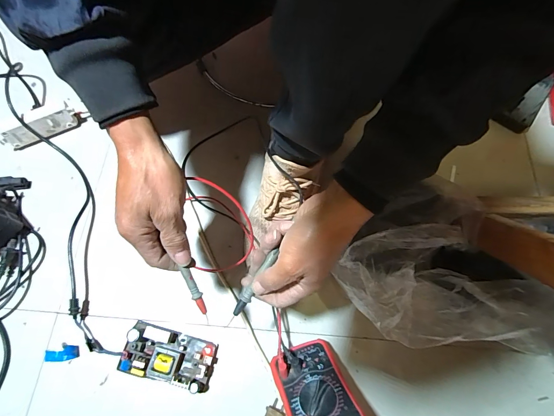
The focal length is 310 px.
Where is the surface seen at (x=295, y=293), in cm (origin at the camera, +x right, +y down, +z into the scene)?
(1.9, 9.0, 32.4)

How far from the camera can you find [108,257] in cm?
51.3

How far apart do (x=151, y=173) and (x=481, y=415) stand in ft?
1.778

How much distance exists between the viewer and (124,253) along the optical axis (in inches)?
20.95

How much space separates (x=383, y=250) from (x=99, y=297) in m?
0.438

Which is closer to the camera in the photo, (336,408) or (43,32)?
(43,32)

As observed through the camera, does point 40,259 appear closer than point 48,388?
No

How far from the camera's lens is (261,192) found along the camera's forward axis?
45.9 centimetres

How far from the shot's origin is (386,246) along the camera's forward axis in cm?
42.0

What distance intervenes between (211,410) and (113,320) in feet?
0.669

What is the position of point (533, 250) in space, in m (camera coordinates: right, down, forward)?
(0.276, 0.046, 0.340)

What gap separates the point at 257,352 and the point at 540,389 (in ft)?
1.351

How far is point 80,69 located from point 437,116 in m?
0.291

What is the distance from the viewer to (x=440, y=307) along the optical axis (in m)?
0.398

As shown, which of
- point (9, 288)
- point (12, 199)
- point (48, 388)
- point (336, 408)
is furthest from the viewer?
point (12, 199)

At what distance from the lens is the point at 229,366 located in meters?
0.445

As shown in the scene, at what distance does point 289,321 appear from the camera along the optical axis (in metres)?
0.473

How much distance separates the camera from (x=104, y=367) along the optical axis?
0.434 metres

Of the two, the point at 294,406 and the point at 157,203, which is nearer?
the point at 157,203

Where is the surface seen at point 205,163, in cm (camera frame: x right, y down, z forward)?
(-13.2, -8.1, 56.4)

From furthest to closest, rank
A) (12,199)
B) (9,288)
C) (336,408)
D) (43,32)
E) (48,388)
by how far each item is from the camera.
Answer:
(12,199), (9,288), (48,388), (336,408), (43,32)

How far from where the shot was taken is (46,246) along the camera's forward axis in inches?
19.32

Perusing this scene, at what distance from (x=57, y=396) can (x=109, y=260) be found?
198 mm
